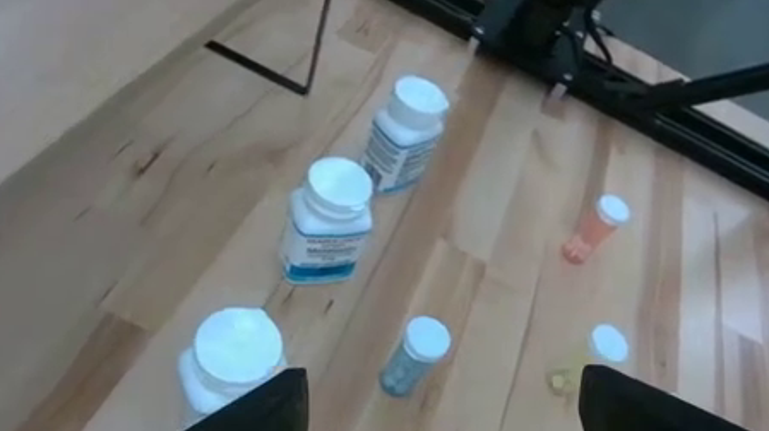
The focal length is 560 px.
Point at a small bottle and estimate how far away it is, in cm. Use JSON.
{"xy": [410, 127], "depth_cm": 40.1}
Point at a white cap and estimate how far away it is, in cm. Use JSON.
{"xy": [425, 332], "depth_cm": 31.6}
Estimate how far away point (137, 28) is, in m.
0.25
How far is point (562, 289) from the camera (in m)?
0.46
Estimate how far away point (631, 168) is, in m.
0.59
